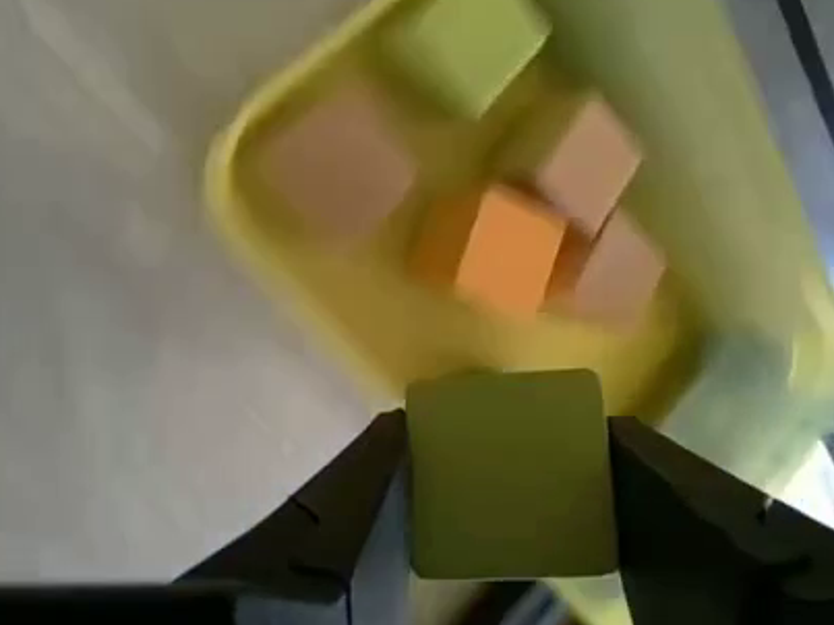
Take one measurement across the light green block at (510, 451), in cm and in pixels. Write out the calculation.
Real size: about 2.8 cm
Edge pixels: (508, 374), (514, 577)
Apparent size = sqrt((514 - 508)^2 + (577 - 374)^2) = 203 px
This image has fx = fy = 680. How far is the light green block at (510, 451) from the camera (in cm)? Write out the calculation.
Depth = focal length * real size / apparent size = 680 * 2.8 / 203 = 9.4 cm
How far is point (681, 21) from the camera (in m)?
0.17
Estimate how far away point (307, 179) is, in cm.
15.9
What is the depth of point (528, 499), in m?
0.09
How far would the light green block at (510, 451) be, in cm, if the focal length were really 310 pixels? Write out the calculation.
Depth = focal length * real size / apparent size = 310 * 2.8 / 203 = 4.3 cm
